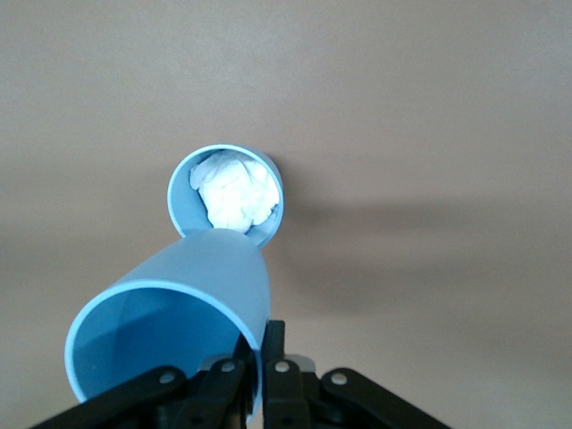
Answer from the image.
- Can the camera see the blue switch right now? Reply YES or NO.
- NO
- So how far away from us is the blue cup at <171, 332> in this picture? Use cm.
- 17.8 cm
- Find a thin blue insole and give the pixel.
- not in frame
